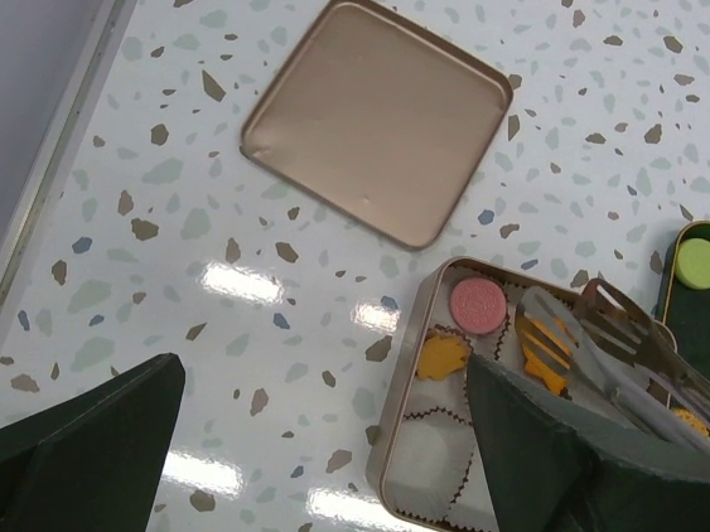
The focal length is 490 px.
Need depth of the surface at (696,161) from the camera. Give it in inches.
Approx. 18.0in.
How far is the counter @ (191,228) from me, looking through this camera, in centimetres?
Approx. 39.0cm.
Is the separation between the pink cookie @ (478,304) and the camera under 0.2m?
No.
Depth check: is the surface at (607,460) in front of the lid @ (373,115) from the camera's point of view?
Yes.
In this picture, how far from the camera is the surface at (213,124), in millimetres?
Approx. 413mm.
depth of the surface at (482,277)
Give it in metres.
Approx. 0.377m.
